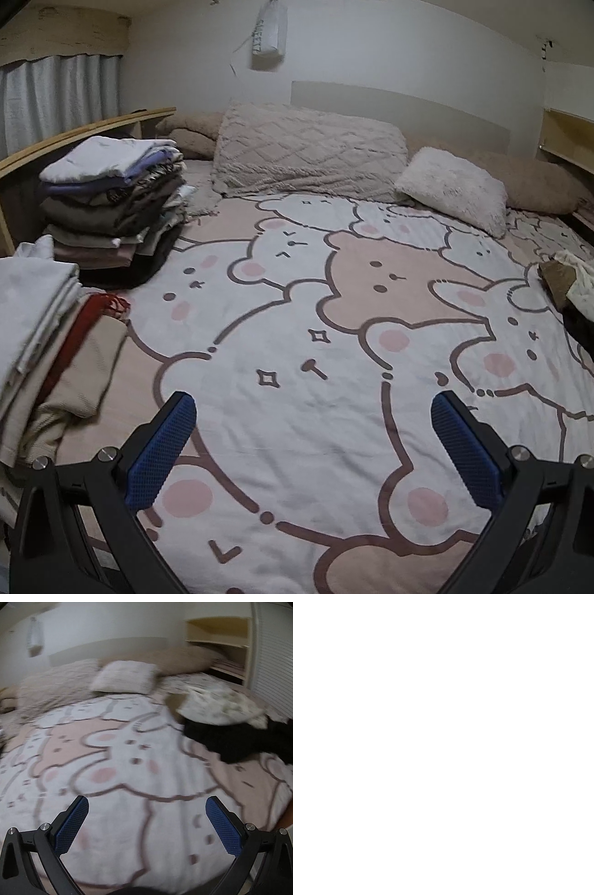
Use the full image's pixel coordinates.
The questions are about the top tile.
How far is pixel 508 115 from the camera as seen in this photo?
925mm

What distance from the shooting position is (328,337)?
38.6 cm

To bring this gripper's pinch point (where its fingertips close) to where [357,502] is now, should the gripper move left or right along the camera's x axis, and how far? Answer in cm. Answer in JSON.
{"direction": "right", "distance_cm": 4.8}

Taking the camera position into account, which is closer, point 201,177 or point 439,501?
point 439,501

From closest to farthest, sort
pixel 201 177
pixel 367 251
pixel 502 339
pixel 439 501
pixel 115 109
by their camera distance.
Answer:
pixel 439 501
pixel 502 339
pixel 367 251
pixel 201 177
pixel 115 109

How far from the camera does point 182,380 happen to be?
1.050 feet

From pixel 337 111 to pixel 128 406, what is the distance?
1.300 m

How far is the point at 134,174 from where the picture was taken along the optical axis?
392mm

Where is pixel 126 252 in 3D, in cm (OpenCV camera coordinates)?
(-29.6, -8.0, 42.0)

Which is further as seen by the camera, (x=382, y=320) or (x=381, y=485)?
(x=382, y=320)

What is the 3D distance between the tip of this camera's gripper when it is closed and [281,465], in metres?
0.167

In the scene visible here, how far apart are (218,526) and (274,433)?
0.117m

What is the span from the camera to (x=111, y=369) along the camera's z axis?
0.307 m

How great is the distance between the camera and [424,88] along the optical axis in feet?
3.078

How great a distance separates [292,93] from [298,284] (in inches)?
40.92

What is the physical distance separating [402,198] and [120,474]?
0.939 meters

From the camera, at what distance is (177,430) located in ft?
0.299

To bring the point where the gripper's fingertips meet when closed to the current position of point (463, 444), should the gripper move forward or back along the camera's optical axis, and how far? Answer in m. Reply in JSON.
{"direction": "back", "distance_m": 0.053}

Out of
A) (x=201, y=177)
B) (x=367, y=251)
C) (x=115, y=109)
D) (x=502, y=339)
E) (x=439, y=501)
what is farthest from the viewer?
(x=115, y=109)

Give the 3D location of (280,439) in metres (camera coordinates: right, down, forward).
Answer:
(-0.018, 0.147, 0.265)

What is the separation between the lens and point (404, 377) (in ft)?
1.075

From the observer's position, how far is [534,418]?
0.823ft

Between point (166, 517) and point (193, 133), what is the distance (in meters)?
1.088

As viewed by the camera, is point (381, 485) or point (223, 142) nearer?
point (381, 485)

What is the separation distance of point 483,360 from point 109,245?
0.632m

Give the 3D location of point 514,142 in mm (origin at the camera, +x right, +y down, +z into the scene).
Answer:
(1161, -868, 1003)

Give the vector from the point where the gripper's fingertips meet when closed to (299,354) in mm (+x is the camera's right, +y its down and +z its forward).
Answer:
(-4, 32, 234)
